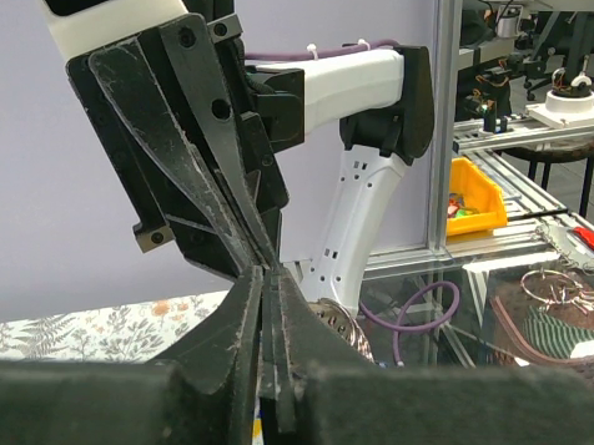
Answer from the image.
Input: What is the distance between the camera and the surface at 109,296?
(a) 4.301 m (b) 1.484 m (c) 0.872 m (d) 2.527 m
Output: (c) 0.872 m
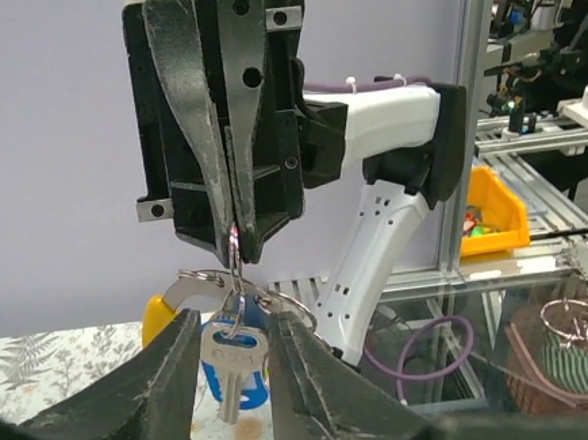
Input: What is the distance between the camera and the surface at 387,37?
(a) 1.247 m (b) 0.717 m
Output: (b) 0.717 m
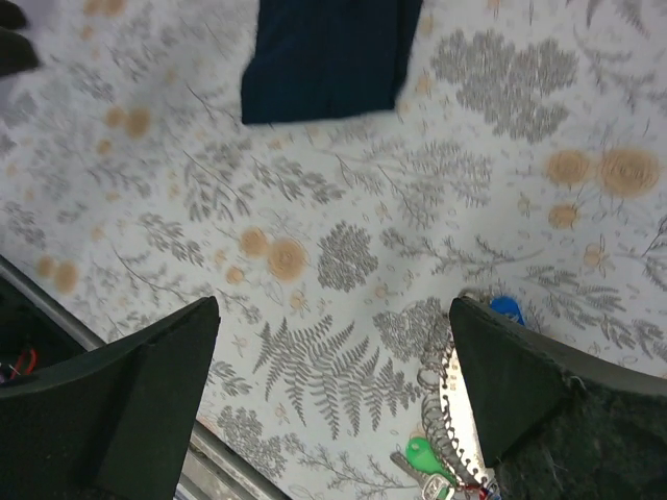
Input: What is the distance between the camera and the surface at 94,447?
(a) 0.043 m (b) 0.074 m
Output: (b) 0.074 m
